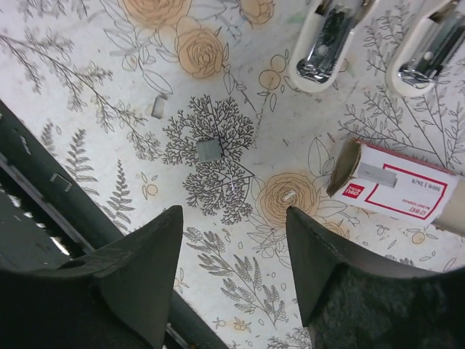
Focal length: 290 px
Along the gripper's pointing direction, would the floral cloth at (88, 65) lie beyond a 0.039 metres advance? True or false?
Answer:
true
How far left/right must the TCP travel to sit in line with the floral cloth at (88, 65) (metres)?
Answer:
0.085 metres to the left
